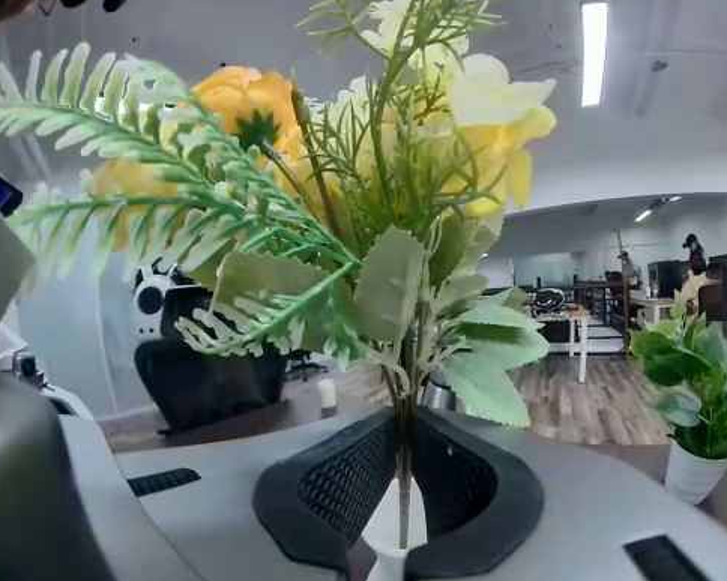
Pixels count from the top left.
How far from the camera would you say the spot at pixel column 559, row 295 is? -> approx. 179.4 cm
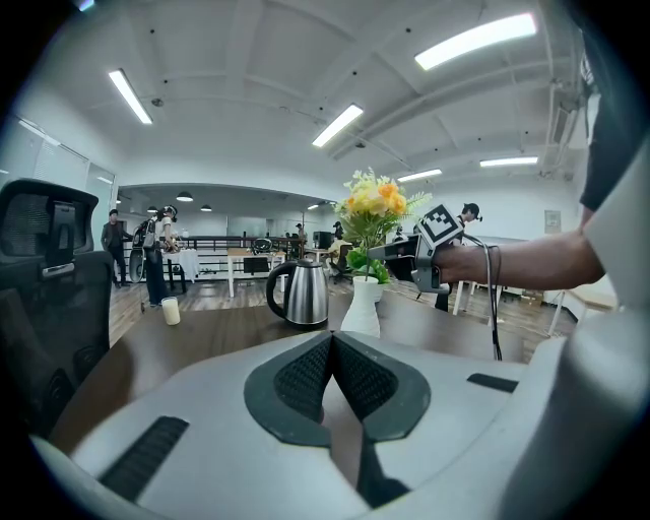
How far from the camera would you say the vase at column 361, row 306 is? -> approx. 33.9 cm
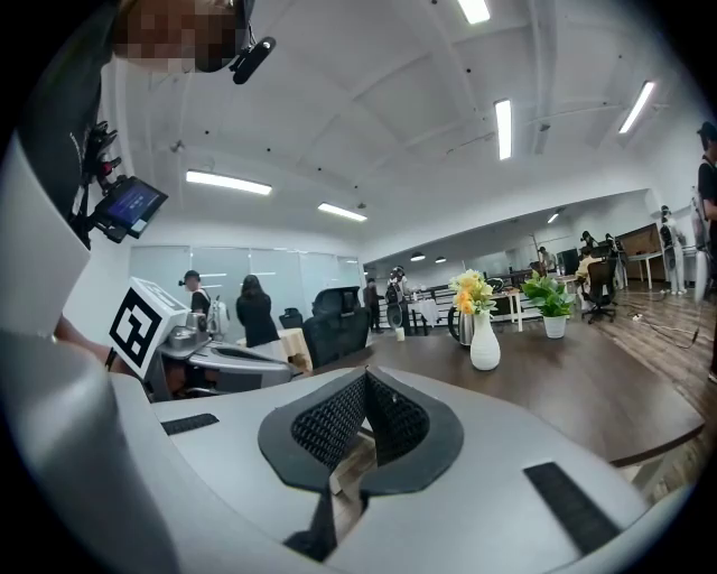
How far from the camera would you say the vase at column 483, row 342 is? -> approx. 48.0 cm
